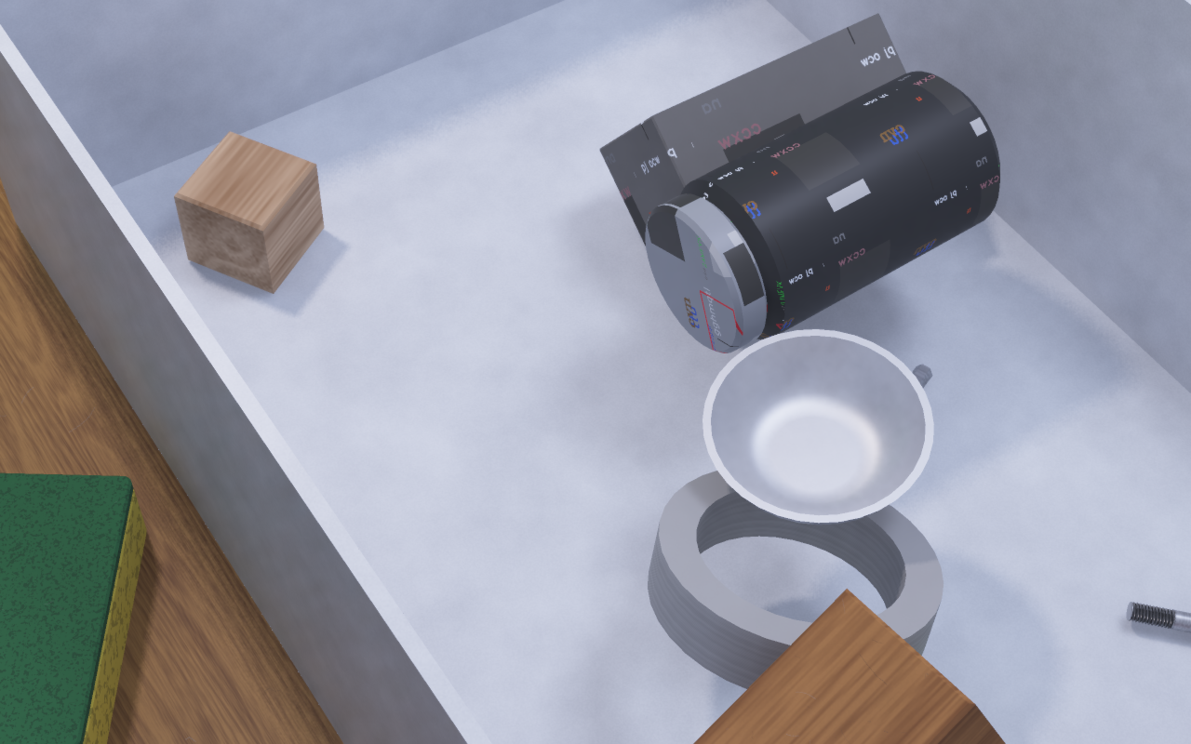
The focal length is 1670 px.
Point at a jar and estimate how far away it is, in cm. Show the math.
Pixel: (823, 211)
Endpoints: (663, 294), (989, 128)
Size in the image = √((989 − 663)² + (294 − 128)²) = 366 px
Actual size ≈ 14.7 cm
Distance from the camera = focal length × actual size / size in the image = 1670 × 14.7 / 366 = 67.1 cm
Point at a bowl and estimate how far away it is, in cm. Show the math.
Pixel: (818, 426)
Endpoints: (703, 426), (933, 426)
Size in the image = 933 − 703 = 230 px
Actual size ≈ 8.3 cm
Distance from the camera = focal length × actual size / size in the image = 1670 × 8.3 / 230 = 60.3 cm
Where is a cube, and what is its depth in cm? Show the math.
Pixel: (250, 211)
Endpoints: (183, 184), (316, 237)
Size in the image = √((316 − 183)² + (237 − 184)²) = 143 px
Actual size ≈ 6.6 cm
Distance from the camera = focal length × actual size / size in the image = 1670 × 6.6 / 143 = 77.1 cm
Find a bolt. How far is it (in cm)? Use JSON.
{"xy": [1159, 617], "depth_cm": 65.9}
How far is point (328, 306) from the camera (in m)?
0.748
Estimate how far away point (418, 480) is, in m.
0.694
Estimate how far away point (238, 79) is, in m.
0.785
